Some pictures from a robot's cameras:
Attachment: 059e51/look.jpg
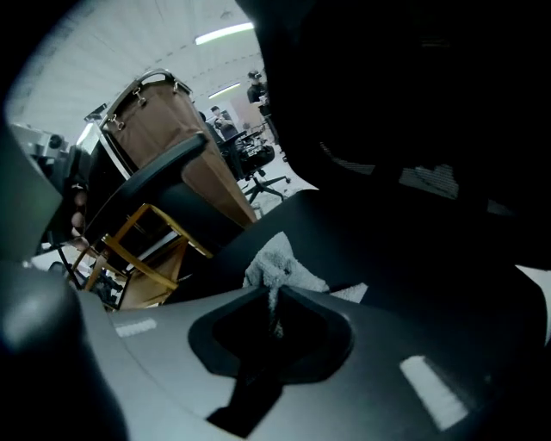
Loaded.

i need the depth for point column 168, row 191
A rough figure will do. 0.16 m.
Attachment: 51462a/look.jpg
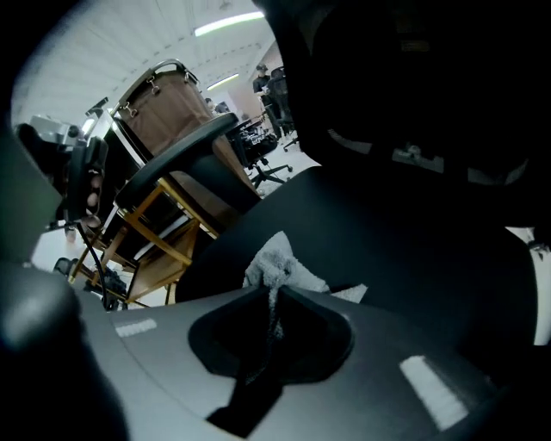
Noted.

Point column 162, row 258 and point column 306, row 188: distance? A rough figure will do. 0.67 m.
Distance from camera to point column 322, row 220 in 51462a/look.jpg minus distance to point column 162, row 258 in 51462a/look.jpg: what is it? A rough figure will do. -0.28 m.
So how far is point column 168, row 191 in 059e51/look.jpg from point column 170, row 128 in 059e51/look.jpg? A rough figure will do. 0.40 m.
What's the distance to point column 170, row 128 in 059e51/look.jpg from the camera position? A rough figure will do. 0.33 m.
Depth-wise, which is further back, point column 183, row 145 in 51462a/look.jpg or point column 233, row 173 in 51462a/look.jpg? Point column 233, row 173 in 51462a/look.jpg.
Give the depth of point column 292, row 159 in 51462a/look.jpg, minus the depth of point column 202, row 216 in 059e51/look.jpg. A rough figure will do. 1.52 m.
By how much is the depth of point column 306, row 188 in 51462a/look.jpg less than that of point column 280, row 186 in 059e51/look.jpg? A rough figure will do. 1.22 m.
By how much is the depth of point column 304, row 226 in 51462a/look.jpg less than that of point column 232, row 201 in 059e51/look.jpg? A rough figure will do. 0.37 m.
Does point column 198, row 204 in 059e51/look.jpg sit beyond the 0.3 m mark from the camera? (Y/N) N.
